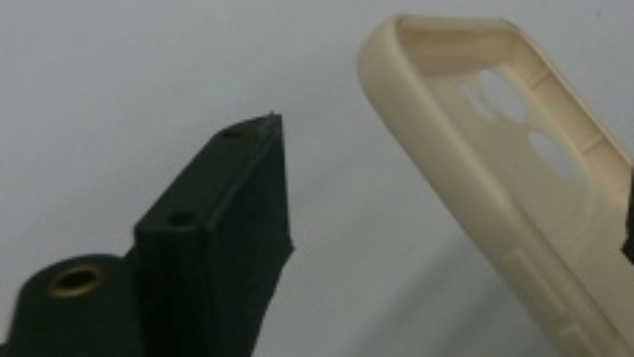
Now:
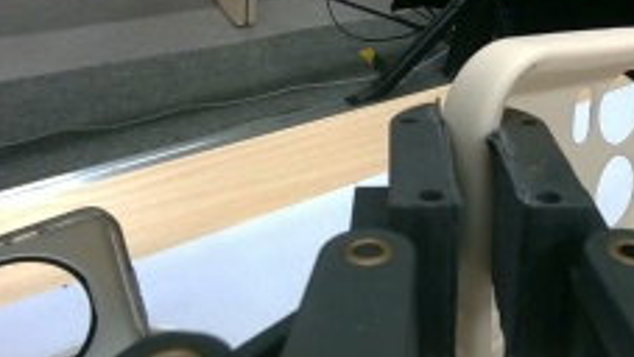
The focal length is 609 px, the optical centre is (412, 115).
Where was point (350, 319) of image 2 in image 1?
on the gripper
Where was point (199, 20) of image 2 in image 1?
out of view
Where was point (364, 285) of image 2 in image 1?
on the gripper
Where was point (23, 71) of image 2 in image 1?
out of view
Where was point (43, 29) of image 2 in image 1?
out of view
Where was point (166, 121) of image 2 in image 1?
out of view
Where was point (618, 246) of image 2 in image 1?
on the gripper
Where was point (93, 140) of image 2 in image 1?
out of view
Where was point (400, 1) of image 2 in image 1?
out of view
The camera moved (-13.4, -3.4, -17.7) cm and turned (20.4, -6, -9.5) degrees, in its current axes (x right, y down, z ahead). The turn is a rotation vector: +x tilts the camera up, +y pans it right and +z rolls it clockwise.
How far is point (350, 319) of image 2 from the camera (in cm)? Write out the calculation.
In image 1: it moves with the camera, so can't triangulate
Depth ≈ 5.9 cm
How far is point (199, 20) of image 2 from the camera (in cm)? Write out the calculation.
In image 1: out of view, so can't triangulate
Depth ≈ 185.5 cm
